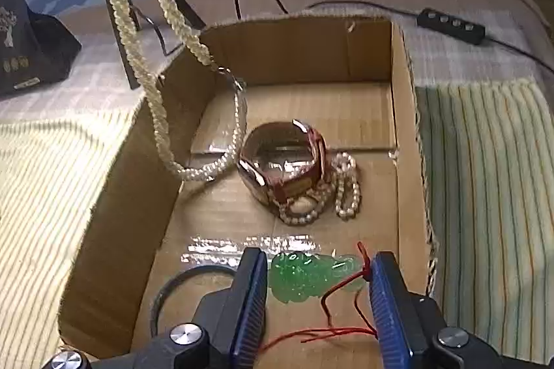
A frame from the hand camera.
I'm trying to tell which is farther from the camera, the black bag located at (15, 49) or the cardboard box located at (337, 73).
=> the black bag
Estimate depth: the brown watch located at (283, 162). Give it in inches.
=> 11.0 in
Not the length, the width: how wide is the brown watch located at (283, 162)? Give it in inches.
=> 2.2 in
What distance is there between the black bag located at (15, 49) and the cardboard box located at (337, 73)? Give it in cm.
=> 39.5 cm
